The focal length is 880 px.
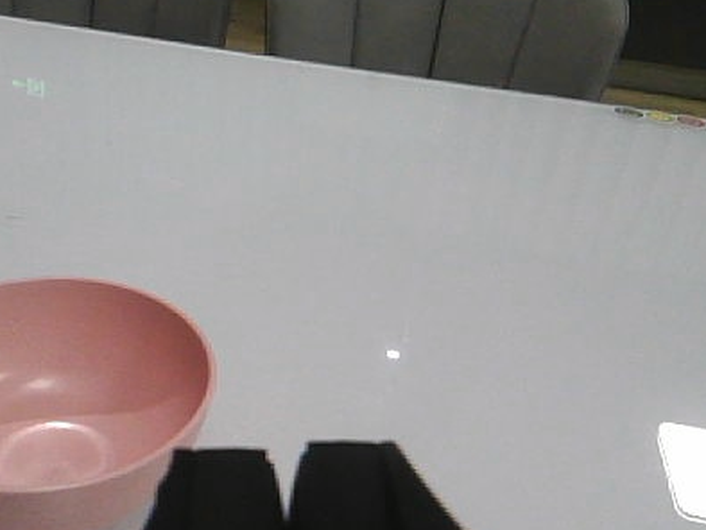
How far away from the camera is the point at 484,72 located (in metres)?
1.231

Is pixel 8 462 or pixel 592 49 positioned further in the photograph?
pixel 592 49

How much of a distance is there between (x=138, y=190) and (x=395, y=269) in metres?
0.190

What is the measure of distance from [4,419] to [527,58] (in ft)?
3.176

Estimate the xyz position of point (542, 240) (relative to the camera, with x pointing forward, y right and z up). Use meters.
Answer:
(0.619, 0.128, 0.016)

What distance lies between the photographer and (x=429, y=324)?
51.3 centimetres

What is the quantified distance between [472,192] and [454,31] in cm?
62.5

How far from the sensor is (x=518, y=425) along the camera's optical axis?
1.474 ft

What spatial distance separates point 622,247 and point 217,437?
342mm

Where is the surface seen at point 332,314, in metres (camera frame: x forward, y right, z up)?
(0.510, -0.012, -0.028)

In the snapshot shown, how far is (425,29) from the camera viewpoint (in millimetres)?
1242

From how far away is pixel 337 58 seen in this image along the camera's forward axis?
48.01 inches

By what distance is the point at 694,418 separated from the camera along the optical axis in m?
0.474

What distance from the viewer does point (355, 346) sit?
19.12 inches

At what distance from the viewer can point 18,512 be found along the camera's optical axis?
0.297 m

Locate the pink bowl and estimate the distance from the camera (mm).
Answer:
[38,401], 389 mm

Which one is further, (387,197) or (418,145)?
(418,145)

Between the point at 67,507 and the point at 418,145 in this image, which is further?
the point at 418,145
